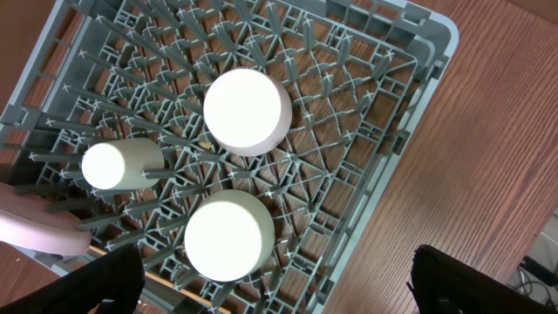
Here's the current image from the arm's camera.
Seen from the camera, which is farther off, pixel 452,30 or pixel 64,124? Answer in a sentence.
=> The more distant is pixel 64,124.
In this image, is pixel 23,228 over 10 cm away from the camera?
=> yes
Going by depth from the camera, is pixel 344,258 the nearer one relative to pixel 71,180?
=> yes
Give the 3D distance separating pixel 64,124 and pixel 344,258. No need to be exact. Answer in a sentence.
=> My estimate is 44 cm.
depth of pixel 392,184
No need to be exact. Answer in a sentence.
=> It's roughly 41 cm from the lens.
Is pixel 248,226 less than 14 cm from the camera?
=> no
